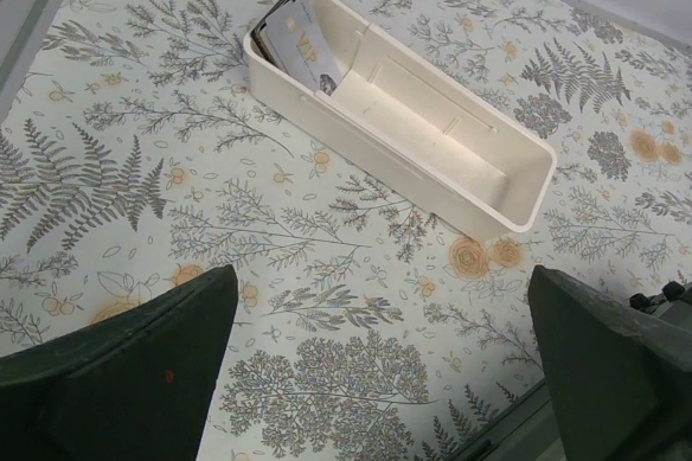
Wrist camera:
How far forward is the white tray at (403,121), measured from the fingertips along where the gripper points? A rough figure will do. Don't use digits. twenty-nine centimetres
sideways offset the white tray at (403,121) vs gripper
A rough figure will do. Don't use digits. one centimetre to the right
